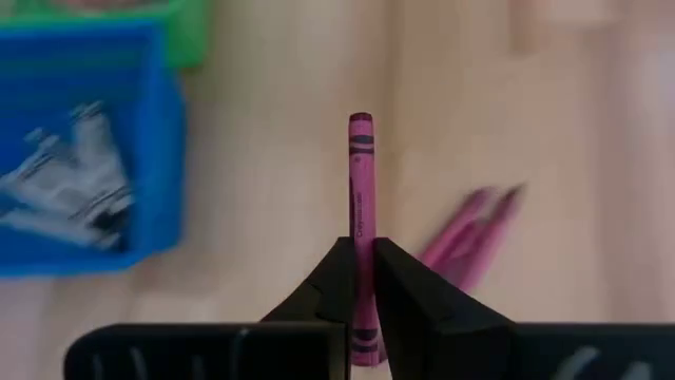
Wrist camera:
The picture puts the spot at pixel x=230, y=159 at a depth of 20.2 centimeters.
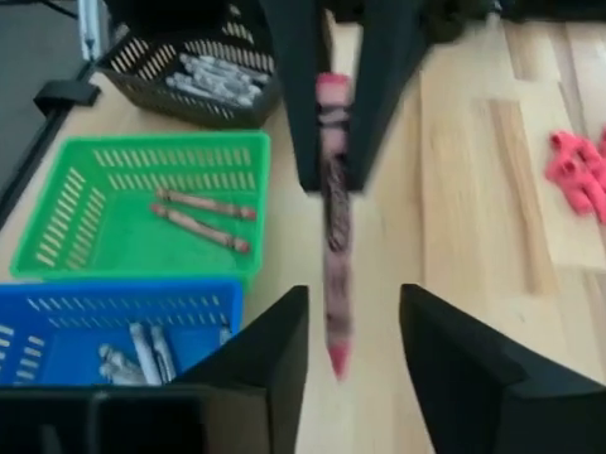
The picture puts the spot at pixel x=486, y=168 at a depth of 34.2 centimeters.
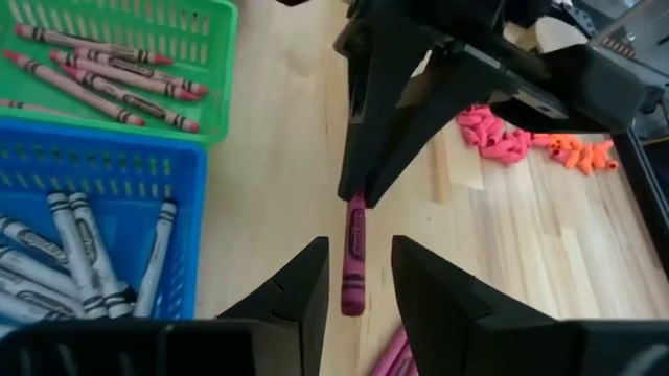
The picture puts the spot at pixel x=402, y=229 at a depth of 27.5 centimeters.
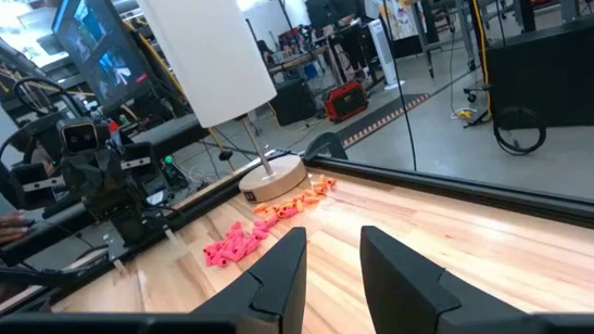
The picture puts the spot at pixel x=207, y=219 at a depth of 72.0 centimeters.
